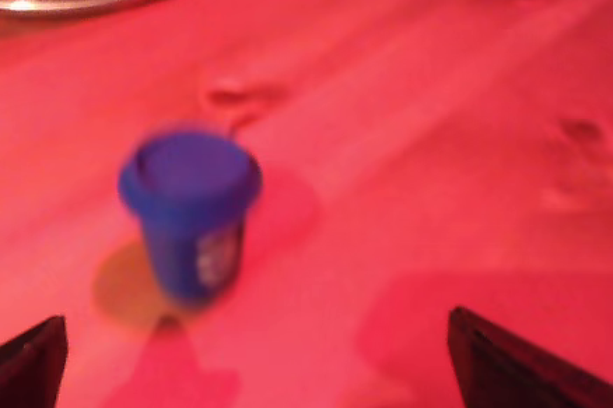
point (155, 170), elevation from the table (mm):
42
